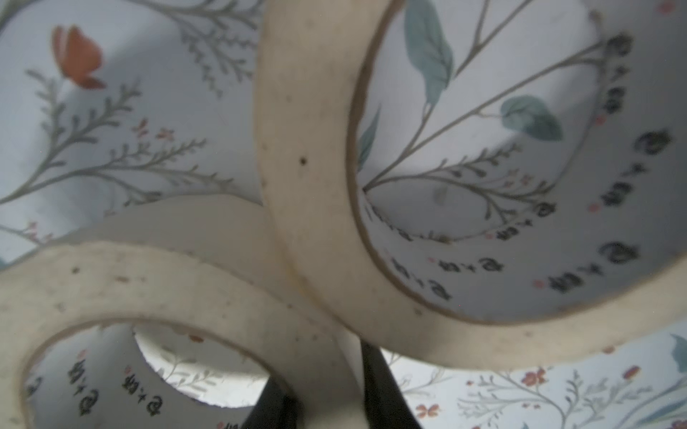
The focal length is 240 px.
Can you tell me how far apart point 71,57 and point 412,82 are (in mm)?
103

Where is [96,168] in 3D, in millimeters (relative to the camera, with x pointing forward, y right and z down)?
(86, -84, -14)

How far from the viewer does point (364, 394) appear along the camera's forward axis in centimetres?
7.0

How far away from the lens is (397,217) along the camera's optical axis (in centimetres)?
9.1

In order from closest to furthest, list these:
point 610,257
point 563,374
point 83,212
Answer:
point 610,257, point 83,212, point 563,374

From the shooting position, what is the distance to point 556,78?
7.2 cm

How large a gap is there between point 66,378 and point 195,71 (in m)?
0.11

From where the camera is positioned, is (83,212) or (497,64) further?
(83,212)

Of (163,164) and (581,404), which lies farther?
(581,404)

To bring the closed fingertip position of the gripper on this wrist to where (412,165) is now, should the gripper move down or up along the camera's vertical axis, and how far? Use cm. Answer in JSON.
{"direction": "up", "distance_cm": 6.5}

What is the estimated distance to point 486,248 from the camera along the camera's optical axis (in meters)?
0.09

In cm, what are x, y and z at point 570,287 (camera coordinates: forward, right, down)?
(6.6, 6.5, 2.0)

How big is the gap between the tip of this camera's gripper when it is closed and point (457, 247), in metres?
0.06

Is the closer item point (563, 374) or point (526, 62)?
point (526, 62)

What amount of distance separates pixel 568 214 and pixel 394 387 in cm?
7.6

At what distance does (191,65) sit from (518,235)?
0.392 ft

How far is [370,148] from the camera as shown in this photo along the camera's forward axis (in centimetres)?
8.1

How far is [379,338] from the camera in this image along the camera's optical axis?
6.8 cm

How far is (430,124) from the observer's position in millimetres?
78

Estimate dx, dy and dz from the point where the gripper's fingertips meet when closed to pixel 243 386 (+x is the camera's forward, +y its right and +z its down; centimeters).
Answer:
(3.7, -4.9, 3.9)

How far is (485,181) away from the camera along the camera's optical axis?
85 millimetres

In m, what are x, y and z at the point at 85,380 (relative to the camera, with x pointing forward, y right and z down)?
(0.088, -0.091, 0.058)

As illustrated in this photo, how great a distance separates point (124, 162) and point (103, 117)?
14 millimetres

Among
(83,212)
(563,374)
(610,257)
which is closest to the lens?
(610,257)

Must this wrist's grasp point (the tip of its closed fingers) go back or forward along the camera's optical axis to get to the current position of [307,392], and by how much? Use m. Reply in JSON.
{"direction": "back", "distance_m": 0.029}

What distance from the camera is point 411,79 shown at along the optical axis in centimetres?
7.3

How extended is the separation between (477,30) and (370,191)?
53 millimetres
